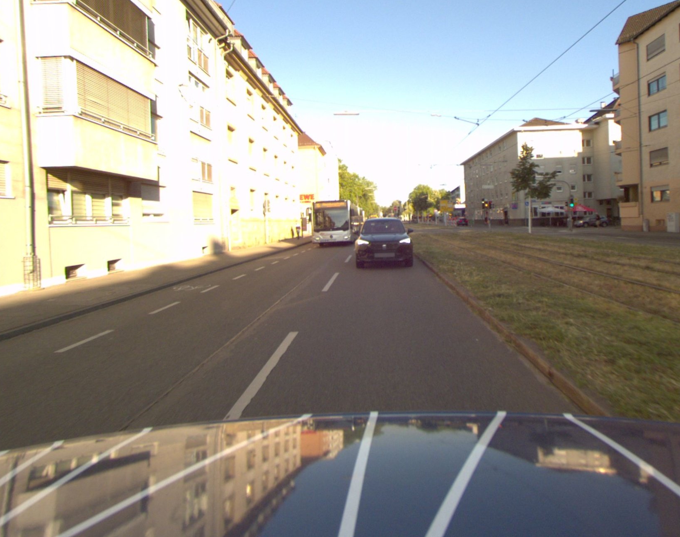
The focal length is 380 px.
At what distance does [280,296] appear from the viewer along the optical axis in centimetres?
888

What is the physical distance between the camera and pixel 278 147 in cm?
3187

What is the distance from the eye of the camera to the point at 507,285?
29.4 feet

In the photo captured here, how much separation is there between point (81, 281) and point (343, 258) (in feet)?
30.6

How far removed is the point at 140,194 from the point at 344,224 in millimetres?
12044

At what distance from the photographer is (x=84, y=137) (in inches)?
393

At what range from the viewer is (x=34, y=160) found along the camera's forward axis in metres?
9.65

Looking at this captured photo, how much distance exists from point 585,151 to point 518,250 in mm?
47974

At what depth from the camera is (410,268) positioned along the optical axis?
13417mm

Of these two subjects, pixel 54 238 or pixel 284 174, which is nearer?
pixel 54 238

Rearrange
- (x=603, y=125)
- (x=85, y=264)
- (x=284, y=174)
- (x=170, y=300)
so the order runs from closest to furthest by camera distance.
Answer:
(x=170, y=300), (x=85, y=264), (x=284, y=174), (x=603, y=125)

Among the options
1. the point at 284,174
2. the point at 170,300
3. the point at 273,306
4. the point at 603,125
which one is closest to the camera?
the point at 273,306

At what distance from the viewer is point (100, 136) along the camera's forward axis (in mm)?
10510

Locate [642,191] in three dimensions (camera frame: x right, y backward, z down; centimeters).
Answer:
(2446, -2767, -610)

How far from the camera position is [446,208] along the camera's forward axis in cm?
5681

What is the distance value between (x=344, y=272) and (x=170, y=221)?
782 centimetres

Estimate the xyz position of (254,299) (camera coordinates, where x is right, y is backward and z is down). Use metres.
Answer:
(-1.82, -8.69, 0.64)

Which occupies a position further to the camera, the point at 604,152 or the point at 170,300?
the point at 604,152

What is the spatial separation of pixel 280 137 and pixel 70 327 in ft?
91.8

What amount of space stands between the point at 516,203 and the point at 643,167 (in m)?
28.9

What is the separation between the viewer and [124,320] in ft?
24.7

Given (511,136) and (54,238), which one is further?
(511,136)

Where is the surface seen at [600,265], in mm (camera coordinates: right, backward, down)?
(8551, -11637, -89)
